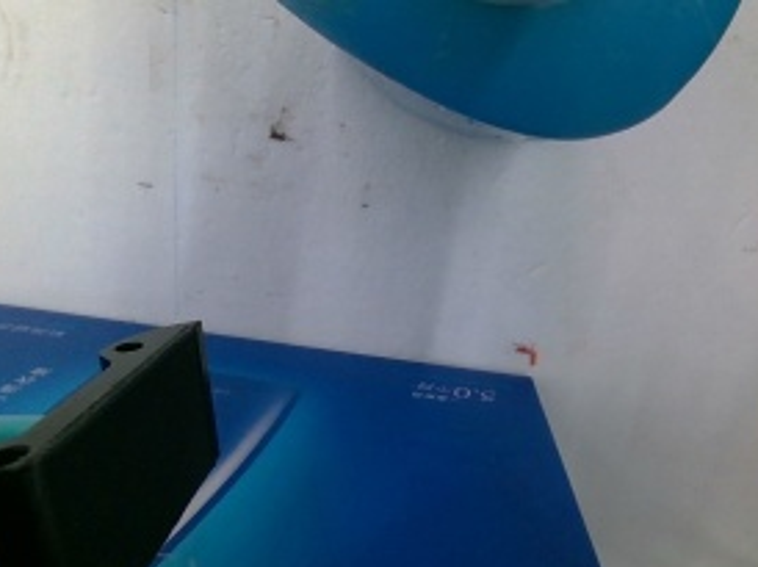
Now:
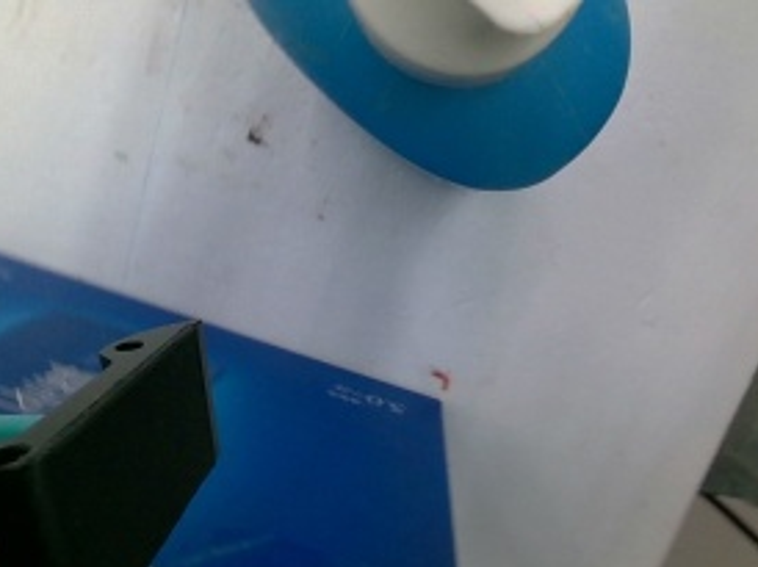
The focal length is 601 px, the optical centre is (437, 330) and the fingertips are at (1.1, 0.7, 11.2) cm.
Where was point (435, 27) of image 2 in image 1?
out of view
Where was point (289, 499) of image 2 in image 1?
[399, 534]
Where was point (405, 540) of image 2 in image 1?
[538, 558]
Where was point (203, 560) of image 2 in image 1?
out of view
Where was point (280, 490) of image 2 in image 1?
[388, 525]
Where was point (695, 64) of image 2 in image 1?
out of view
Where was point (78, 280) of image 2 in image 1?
[132, 323]
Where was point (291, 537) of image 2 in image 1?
out of view
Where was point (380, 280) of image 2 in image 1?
[441, 261]
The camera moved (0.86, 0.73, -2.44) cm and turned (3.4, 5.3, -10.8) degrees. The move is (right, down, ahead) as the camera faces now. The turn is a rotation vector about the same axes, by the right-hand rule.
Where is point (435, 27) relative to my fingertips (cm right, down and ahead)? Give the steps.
Match in image 1: out of view, so can't triangulate
Estimated depth ≈ 11.4 cm
Right of the camera = (x − centre x) × depth / focal length = (435 − 437) × 11.4 / 601 = 0.0 cm
Down from the camera = (y − centre y) × depth / focal length = (27 − 330) × 11.4 / 601 = -5.7 cm
Offset = (right, down, depth) − fingertips = (0.0, -5.7, 11.4) − (1.1, 0.7, 11.2) = (-1.1, -6.4, 0.2) cm
Between the fingers? no
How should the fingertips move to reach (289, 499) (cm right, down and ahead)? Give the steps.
Match in image 1: (399, 534)
Lens distortion: small
With the camera's turn undone = (399, 534) rotated by (-3.4, -5.3, 10.8) degrees = (299, 561)
Parallax in y = 561 − 499 = 62 px
Pixels from centre = 561 − 330 = 231 px
Depth = (focal length × move down − pixels from centre × move ahead) / parallax = (601 × 0.73 − 231 × (-2.44)) / 62 = (438.73 − (-563.64)) / 62 = 1002.37 / 62 = 16.2 cm
Right of the camera = (x − centre x) × depth / focal length = (289 − 437) × 16.2 / 601 = -4.0 cm
Down from the camera = (y − centre y) × depth / focal length = (499 − 330) × 16.2 / 601 = 4.6 cm
Offset = (right, down, depth) − fingertips = (-4.0, 4.6, 16.2) − (1.1, 0.7, 11.2) = (-5.1, 3.9, 5.0) cm
Between the fingers? no
